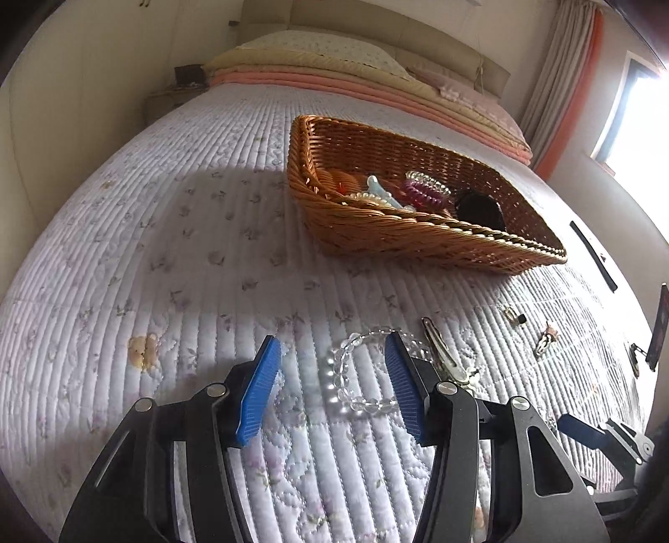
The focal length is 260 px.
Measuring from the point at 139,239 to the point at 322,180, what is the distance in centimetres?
17.6

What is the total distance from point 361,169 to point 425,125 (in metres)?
0.704

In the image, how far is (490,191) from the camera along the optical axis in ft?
0.968

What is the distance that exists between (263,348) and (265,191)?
169mm

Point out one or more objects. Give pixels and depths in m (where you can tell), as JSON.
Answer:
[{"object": "clear bead bracelet", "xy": [351, 376]}, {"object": "black strip", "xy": [605, 273]}, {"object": "wicker basket", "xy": [418, 238]}, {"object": "metal hair clip", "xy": [443, 351], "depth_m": 0.153}]

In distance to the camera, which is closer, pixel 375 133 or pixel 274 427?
pixel 274 427

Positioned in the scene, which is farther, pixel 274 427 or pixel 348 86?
pixel 348 86

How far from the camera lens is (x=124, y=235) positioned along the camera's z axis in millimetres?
155

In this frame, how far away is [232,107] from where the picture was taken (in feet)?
1.421

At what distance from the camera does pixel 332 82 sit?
0.798 metres

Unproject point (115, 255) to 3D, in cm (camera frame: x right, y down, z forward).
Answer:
(-16.4, -1.6, 14.1)

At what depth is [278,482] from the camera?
0.087 meters

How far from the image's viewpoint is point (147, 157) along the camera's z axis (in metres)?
0.243

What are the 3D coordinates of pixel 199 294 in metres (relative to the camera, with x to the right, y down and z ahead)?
(-0.082, 0.011, 0.143)

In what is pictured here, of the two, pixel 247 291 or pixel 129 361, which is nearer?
pixel 129 361

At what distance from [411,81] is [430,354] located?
3.761 ft

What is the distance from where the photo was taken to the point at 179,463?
0.258 feet

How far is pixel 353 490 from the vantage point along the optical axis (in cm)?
9.0
